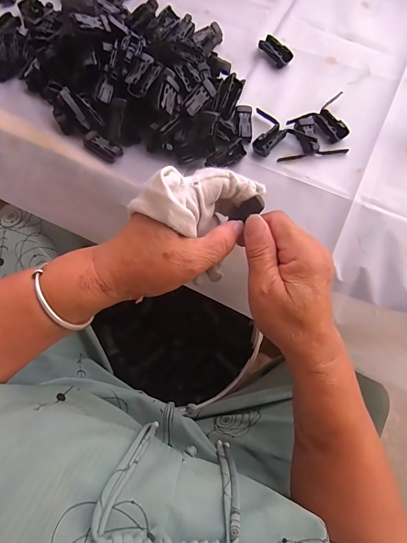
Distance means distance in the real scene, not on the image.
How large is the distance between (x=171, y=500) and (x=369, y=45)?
571 mm

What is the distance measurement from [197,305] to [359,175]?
28.6 centimetres

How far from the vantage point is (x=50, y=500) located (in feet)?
0.57

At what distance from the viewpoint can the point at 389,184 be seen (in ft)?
1.22

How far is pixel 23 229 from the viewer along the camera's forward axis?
404 millimetres

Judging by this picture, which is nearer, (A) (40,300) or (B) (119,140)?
(A) (40,300)

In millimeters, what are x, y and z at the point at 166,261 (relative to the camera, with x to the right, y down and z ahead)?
(-25, -6, 220)

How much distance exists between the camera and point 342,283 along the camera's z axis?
0.33 meters

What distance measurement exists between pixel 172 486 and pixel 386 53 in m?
0.56

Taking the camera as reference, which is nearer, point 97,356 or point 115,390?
point 115,390

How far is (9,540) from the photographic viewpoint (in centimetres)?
14.7

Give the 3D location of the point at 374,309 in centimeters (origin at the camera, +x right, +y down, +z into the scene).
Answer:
(17.3, 3.8, 33.1)

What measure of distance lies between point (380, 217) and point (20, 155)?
418mm

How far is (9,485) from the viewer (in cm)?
16.9

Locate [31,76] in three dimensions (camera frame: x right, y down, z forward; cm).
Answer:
(-20.7, -23.4, 39.2)

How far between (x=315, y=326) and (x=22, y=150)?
1.230 feet

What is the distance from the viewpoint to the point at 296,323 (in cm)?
22.7

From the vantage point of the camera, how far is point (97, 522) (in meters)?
0.18

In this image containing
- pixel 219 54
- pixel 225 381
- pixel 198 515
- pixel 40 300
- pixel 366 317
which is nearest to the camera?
pixel 198 515

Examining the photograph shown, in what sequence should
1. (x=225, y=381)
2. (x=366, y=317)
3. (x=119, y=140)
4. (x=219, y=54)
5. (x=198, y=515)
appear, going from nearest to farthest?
(x=198, y=515) < (x=366, y=317) < (x=119, y=140) < (x=219, y=54) < (x=225, y=381)

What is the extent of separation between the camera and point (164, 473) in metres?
0.22

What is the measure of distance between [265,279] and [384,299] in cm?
17.1

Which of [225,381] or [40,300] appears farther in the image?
[225,381]
